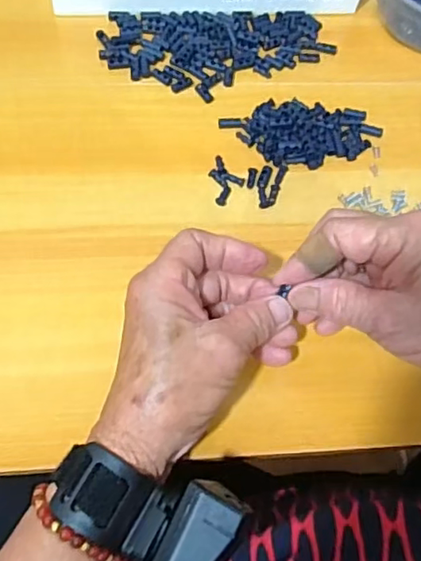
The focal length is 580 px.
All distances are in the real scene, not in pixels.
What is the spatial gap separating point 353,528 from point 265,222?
0.673 feet

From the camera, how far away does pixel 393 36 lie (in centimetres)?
53.2

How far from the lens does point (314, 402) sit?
1.227 ft

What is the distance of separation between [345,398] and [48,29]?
0.389 metres

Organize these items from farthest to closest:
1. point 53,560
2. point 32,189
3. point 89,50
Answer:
point 89,50 > point 32,189 > point 53,560

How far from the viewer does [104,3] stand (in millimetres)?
497

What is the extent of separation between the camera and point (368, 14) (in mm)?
540

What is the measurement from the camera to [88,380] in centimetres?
36.4

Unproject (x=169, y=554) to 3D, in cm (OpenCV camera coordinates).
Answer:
(-1.9, 12.6, 28.4)

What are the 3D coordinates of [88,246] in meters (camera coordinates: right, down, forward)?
(-0.086, -0.025, 0.406)

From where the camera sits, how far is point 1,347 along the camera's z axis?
36.4 centimetres

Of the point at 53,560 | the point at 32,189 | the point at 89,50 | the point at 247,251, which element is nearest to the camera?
the point at 53,560

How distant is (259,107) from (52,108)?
16.9 cm

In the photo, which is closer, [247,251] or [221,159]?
[247,251]

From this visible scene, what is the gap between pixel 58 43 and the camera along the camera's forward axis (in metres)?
0.483

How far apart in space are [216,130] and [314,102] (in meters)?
0.091

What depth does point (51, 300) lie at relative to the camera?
381mm

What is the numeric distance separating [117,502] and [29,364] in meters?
0.119

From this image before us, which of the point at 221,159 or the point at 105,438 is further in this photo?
the point at 221,159

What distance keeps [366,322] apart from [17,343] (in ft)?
0.693

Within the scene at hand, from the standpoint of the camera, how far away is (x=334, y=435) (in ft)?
1.201

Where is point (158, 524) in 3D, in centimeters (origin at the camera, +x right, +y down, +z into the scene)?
(-2.5, 11.5, 28.9)

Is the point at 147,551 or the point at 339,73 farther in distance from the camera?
the point at 339,73
